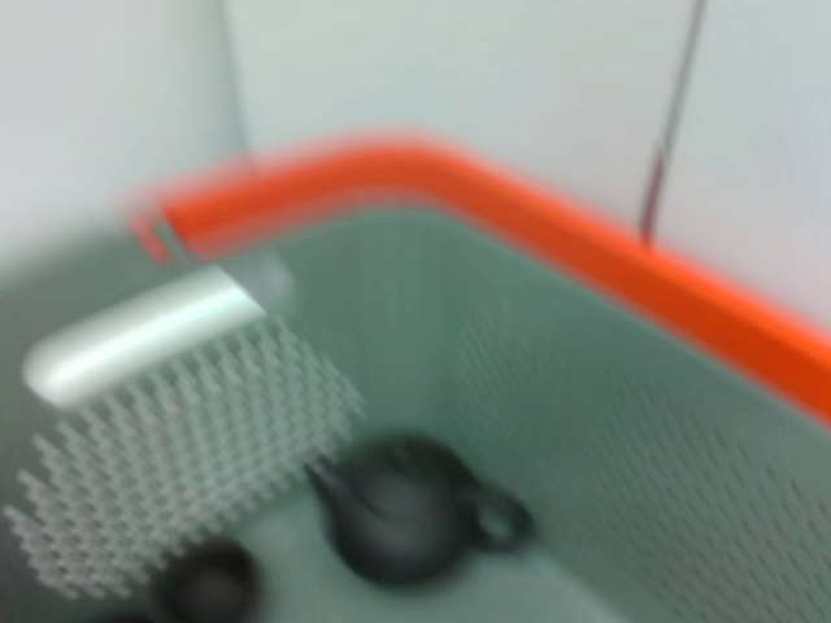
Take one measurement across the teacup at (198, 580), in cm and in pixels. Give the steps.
Physical size ~ 5.1 cm
Edge pixels: (153, 580), (259, 580)
Size in pixels = 259 - 153 = 106 px
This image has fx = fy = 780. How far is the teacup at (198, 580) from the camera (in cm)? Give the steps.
Depth = focal length * physical size / size in pixels = 780 * 5.1 / 106 = 37.5 cm
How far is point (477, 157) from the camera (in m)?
0.41
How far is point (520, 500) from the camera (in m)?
0.42
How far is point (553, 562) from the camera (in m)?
0.42
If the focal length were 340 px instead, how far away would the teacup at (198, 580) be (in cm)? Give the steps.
Depth = focal length * physical size / size in pixels = 340 * 5.1 / 106 = 16.4 cm
